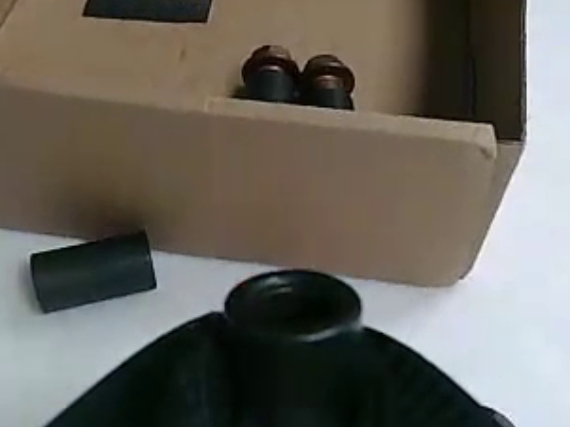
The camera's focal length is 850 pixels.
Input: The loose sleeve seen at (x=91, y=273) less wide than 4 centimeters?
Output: yes
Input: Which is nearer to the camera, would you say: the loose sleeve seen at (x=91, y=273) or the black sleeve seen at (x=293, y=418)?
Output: the black sleeve
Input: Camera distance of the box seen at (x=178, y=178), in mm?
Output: approximately 236 millimeters
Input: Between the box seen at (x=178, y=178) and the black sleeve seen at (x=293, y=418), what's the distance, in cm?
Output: approximately 12.6 centimeters
